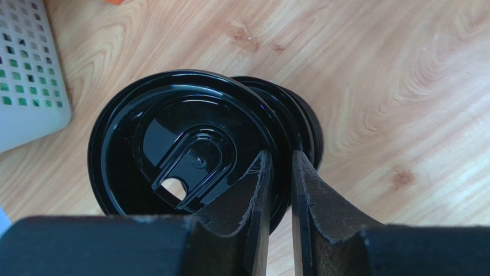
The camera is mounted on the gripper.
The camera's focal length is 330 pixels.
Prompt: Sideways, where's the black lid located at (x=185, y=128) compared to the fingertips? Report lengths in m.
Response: 0.049 to the left

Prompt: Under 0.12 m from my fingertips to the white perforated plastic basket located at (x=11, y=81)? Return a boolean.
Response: False

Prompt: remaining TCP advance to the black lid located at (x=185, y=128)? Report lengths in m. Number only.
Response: 0.020

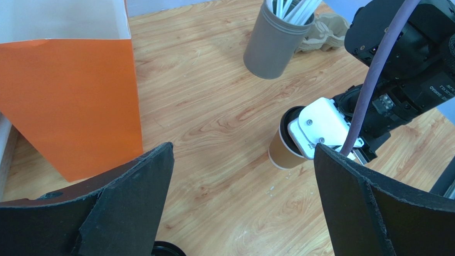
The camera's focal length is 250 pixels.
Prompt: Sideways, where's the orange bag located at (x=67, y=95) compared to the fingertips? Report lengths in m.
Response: 0.160 to the left

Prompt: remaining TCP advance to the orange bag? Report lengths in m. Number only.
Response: 0.078

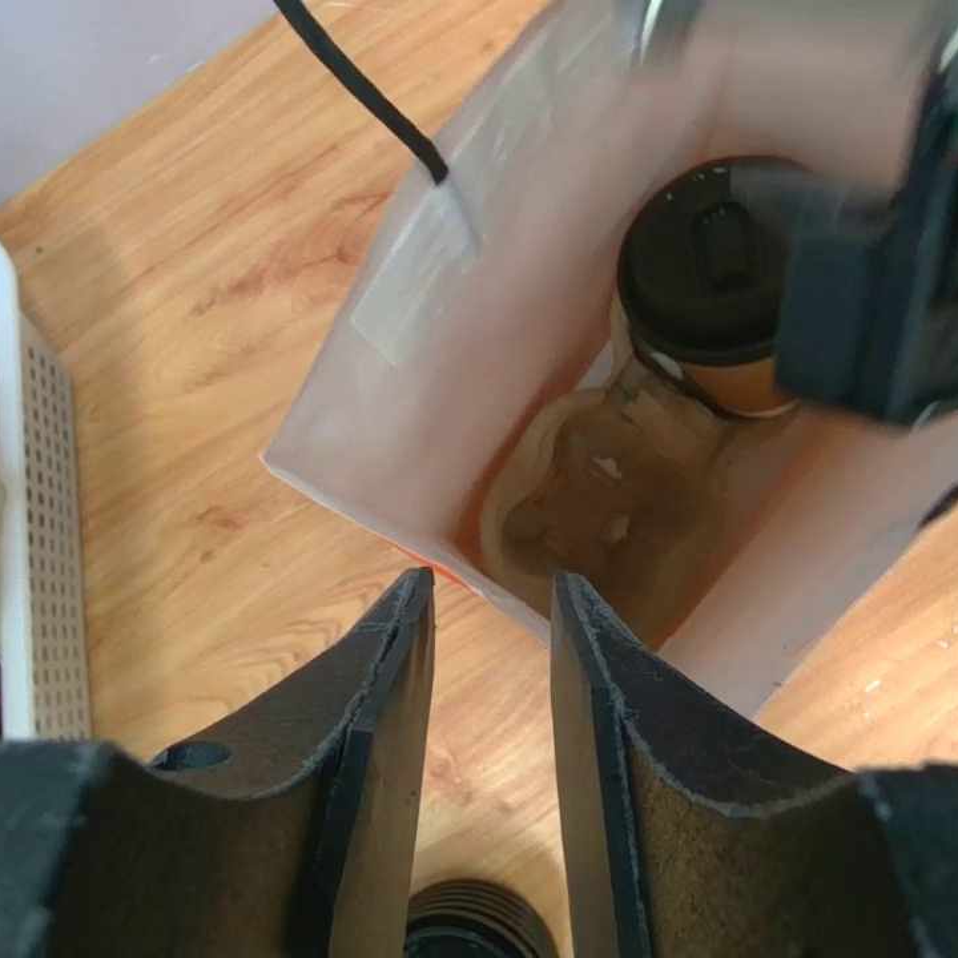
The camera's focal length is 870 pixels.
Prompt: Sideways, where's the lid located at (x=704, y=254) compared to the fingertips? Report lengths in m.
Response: 0.078 to the right

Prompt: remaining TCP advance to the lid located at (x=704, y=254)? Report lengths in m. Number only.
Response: 0.195

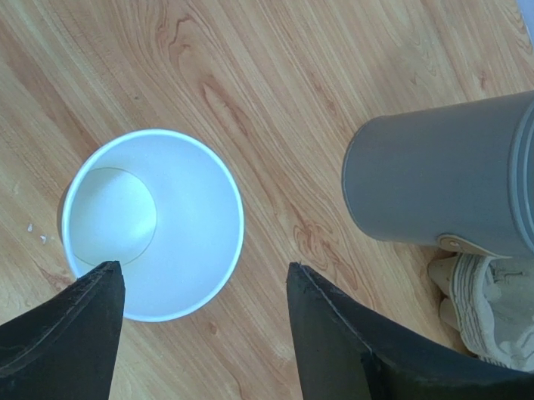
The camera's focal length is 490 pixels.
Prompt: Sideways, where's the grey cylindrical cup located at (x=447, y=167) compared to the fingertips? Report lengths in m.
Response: 0.152 to the right

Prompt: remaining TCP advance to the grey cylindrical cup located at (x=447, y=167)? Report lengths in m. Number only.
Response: 0.138

